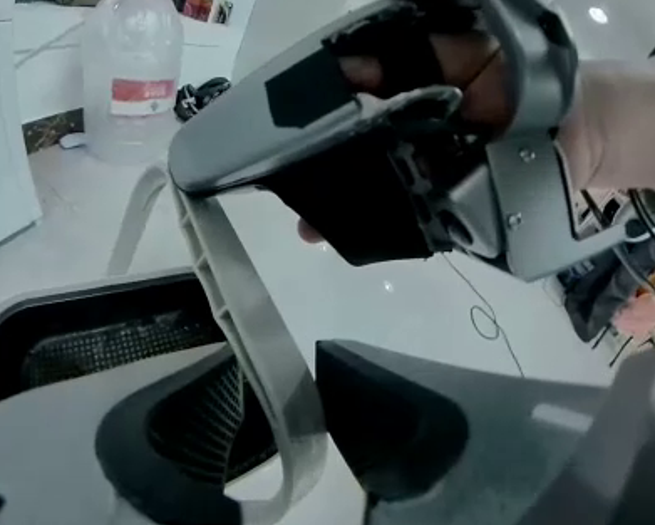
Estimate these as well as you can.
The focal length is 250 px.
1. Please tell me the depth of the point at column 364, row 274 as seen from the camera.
752 mm.
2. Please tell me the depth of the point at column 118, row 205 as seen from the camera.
457 mm.
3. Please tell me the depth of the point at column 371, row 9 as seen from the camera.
66 mm.
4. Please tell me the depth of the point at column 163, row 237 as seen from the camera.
482 mm.
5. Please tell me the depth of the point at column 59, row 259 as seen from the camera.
322 mm.
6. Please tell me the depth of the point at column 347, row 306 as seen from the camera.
647 mm.
